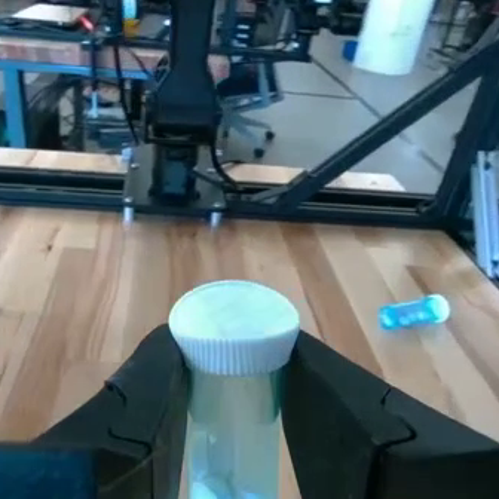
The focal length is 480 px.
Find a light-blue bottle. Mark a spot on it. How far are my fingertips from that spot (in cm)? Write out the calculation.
Where the fingertips would meet: at (240, 349), depth ≈ 11.0 cm
Light-blue bottle: at (428, 311), depth ≈ 45.6 cm
Ahead = object depth - fingertip depth = 45.6 - 11.0 = 34.6 cm
Right of the fingertips ≈ 21.1 cm
Down from the fingertips ≈ 2.5 cm
Total distance = √(ahead² + right² + down²) = √(34.6² + 21.1² + 2.5²) = 40.6 cm
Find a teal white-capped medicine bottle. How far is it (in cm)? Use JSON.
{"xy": [233, 320], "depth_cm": 9.5}
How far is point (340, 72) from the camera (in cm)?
447.2
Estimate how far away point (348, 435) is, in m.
0.07
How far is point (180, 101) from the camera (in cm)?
53.7
